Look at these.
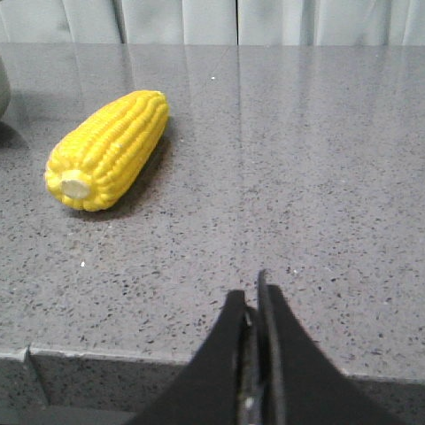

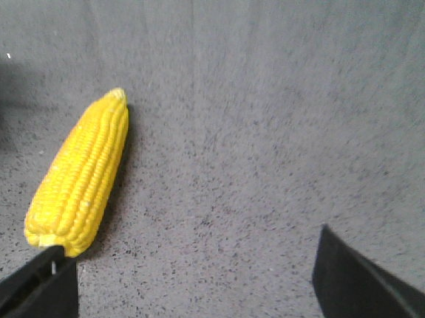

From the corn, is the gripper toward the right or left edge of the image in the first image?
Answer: right
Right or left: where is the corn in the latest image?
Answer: left
